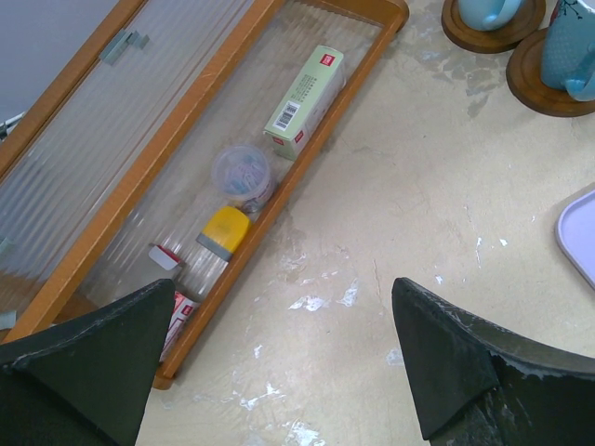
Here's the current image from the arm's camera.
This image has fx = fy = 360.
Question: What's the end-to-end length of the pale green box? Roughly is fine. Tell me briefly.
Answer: 12 cm end to end.

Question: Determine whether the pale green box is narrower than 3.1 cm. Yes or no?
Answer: No.

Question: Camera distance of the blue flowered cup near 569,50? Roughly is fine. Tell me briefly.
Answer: Estimated at 32 cm.

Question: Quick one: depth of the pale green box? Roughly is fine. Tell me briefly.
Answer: Approximately 37 cm.

